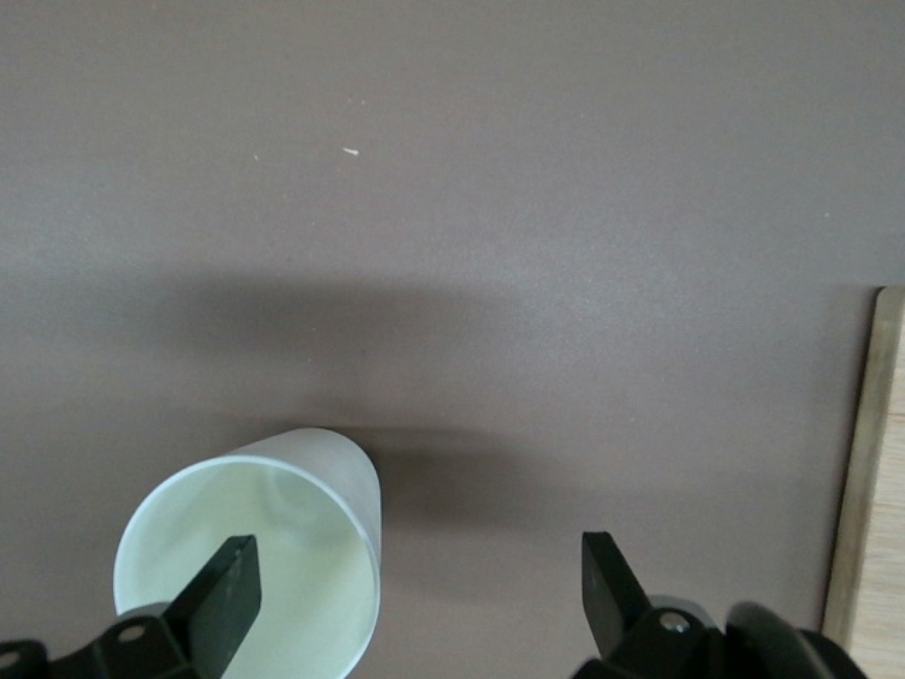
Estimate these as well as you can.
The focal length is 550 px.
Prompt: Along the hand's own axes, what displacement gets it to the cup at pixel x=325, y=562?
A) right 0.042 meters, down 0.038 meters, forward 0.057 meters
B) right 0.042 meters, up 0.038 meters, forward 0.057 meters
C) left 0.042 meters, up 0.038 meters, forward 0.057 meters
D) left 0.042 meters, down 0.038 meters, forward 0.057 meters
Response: D) left 0.042 meters, down 0.038 meters, forward 0.057 meters

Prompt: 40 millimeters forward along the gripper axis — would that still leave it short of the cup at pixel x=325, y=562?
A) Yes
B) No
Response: A) Yes

